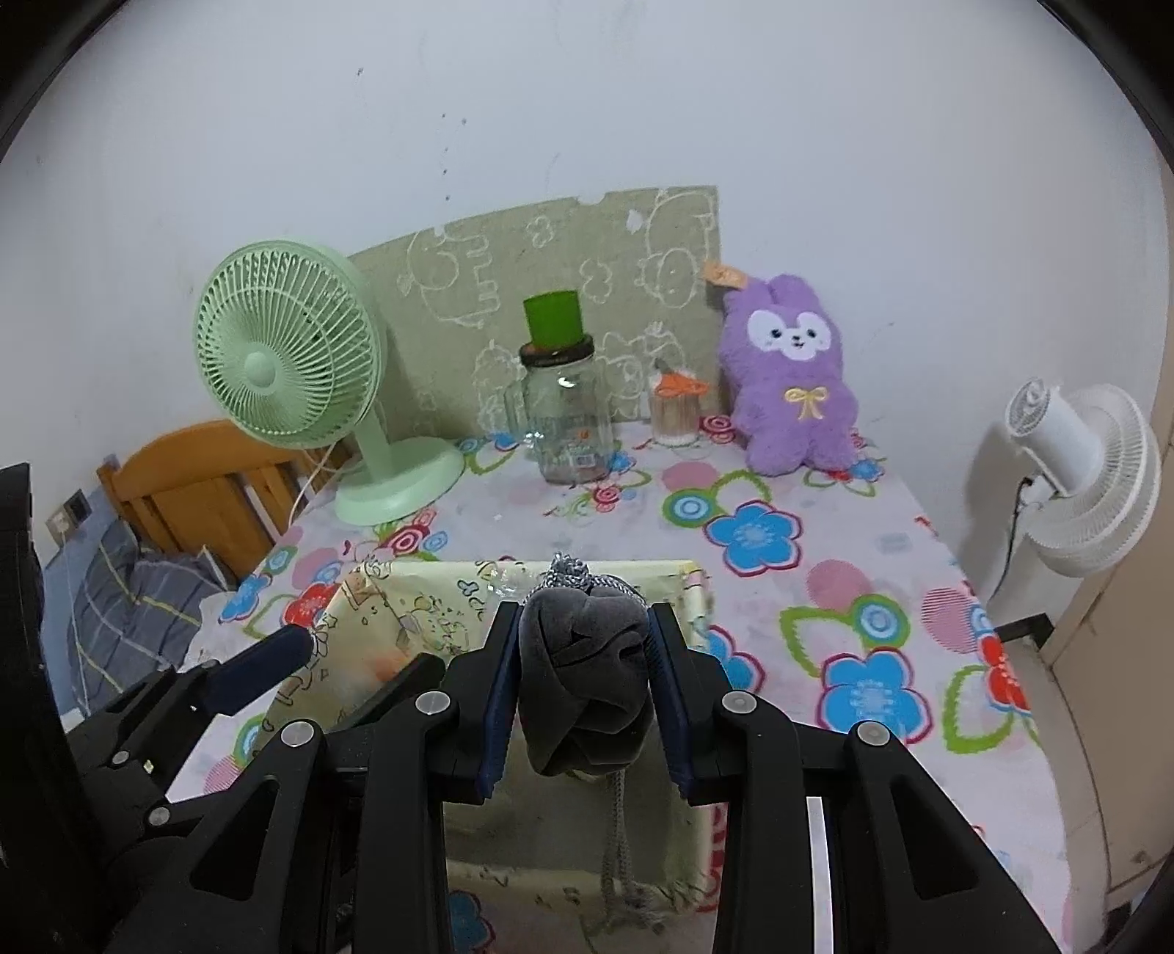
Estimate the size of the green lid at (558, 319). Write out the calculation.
Actual size ≈ 4.8 cm
Endpoints: (528, 326), (581, 314)
Apparent size = √((581 - 528)² + (326 - 314)²) = 54 px
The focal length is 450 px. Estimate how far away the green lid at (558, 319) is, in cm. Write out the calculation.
Depth = focal length × actual size / apparent size = 450 × 4.8 / 54 = 40.0 cm
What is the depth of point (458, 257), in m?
0.464
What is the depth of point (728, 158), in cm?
36.8
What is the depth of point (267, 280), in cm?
27.3
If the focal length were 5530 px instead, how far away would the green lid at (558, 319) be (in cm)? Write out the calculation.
Depth = focal length × actual size / apparent size = 5530 × 4.8 / 54 = 491.6 cm
